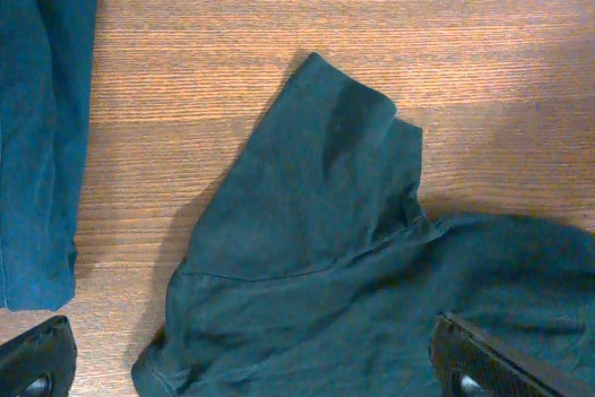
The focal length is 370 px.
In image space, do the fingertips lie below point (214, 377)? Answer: No.
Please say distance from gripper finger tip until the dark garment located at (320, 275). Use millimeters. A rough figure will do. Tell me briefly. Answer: Something like 181 mm.
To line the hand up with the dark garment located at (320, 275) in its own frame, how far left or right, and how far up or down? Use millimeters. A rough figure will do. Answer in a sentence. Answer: It's 48 mm right and 93 mm down.
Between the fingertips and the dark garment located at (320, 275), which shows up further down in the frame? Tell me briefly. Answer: The fingertips are further down in the frame.
